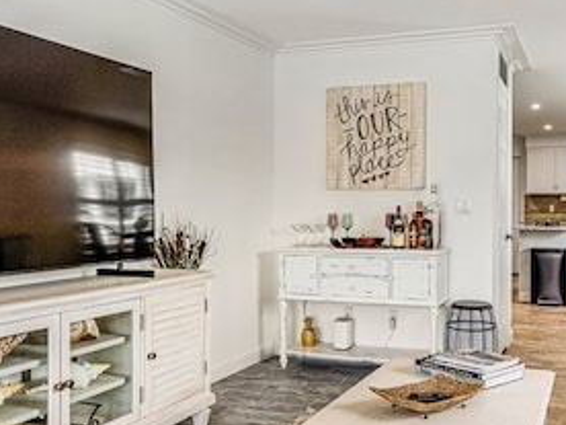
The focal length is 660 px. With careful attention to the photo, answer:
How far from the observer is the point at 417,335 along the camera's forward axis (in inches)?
194

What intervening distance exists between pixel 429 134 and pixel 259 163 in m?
1.34

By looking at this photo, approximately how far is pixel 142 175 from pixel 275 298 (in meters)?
2.14

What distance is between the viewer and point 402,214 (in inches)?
195

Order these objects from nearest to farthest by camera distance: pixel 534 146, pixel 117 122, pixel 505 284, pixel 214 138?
pixel 117 122 < pixel 214 138 < pixel 505 284 < pixel 534 146

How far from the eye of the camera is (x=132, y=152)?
11.4 ft

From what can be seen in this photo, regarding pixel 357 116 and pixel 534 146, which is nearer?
pixel 357 116

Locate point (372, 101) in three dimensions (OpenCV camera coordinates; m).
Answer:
(0.71, -0.86, 5.10)

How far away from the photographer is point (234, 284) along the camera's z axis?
191 inches

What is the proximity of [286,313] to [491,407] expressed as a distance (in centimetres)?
291

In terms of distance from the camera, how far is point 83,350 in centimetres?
286

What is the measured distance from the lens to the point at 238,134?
16.2ft

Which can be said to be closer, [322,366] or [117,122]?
[117,122]

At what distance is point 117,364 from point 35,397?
18.8 inches

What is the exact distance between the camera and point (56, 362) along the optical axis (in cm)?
271

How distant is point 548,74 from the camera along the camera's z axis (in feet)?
19.9

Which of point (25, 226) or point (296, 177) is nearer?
point (25, 226)

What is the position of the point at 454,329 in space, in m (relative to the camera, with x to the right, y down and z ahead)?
(1.25, 0.85, 4.67)

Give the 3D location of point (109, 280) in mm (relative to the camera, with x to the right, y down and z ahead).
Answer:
(-801, 319, 3224)

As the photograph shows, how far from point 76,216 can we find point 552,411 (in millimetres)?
2852

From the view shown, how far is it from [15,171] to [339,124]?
2891mm

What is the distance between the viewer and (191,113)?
4.37 m

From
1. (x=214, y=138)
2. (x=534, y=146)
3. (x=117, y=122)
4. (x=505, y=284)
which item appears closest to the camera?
(x=117, y=122)
